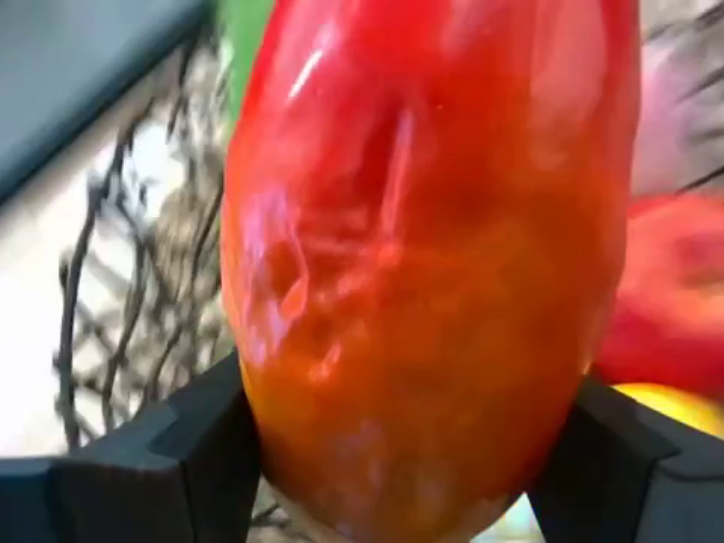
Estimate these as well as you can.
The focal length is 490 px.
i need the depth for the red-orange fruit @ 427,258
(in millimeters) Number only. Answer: 59
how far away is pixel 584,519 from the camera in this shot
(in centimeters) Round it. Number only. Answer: 7
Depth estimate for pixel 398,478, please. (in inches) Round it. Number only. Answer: 3
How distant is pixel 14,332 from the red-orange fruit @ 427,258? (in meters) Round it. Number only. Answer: 0.36
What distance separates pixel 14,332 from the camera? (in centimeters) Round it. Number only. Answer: 32
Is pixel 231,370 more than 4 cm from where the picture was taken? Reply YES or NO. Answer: YES.
